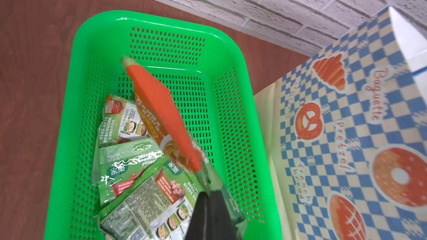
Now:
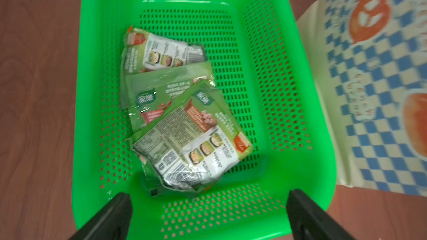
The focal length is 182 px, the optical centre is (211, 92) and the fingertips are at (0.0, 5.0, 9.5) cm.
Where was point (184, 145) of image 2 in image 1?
[152, 220]
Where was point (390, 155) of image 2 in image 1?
[323, 236]
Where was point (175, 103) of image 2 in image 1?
[146, 173]
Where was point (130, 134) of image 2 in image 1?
[98, 209]
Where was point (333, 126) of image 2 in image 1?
[283, 200]
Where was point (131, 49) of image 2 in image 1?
[108, 118]
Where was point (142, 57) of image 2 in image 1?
[118, 126]
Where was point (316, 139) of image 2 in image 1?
[267, 215]
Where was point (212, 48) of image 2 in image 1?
[185, 113]
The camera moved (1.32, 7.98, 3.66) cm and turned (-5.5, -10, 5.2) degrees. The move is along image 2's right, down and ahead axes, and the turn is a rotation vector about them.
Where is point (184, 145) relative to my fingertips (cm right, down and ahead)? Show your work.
In image 1: (152, 220)
Lens distortion: small, but non-square pixels can throw off triangulation
Depth by eye ~ 23.3 cm
Right of the camera ~ -3.4 cm
Down from the camera ~ 6.3 cm
From the fingertips = (right, down, depth) - fingertips = (-3.4, 6.3, 23.3) - (0.0, 5.0, 9.5) = (-3.4, 1.3, 13.8) cm
Would the fingertips close on that exact spot? no
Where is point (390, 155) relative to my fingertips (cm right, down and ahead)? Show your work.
In image 1: (323, 236)
Lens distortion: small, but non-square pixels can throw off triangulation
Depth by eye ~ 18.5 cm
Right of the camera ~ 18.3 cm
Down from the camera ~ 6.0 cm
From the fingertips = (right, down, depth) - fingertips = (18.3, 6.0, 18.5) - (0.0, 5.0, 9.5) = (18.3, 1.0, 9.0) cm
Would the fingertips close on that exact spot? no
